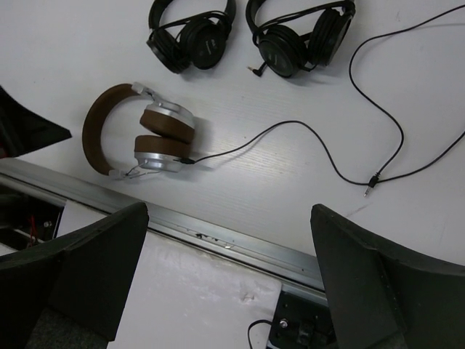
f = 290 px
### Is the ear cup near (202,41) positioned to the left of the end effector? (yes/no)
Yes

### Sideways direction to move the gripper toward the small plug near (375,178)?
right

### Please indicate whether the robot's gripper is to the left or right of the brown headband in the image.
right

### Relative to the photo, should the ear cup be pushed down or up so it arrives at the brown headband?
down

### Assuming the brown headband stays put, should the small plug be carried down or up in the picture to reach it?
up

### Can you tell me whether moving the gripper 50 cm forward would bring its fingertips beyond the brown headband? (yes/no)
Yes

